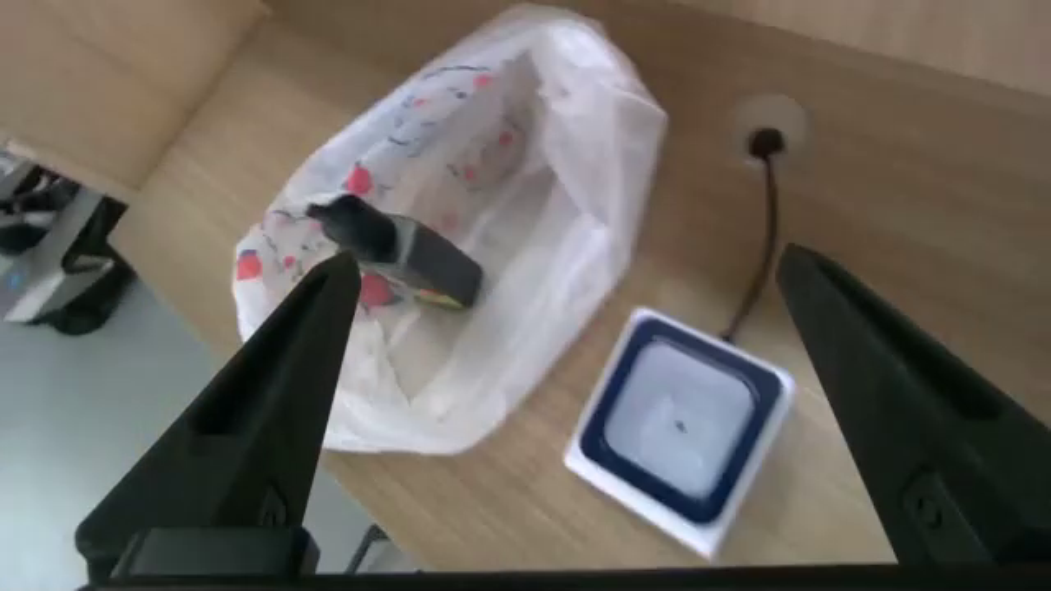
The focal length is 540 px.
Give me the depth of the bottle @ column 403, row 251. Approx. 34.1 cm
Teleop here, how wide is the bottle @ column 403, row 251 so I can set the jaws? Approx. 4.0 cm
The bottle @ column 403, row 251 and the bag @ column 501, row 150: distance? Approx. 14.2 cm
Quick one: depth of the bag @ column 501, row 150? Approx. 43.5 cm
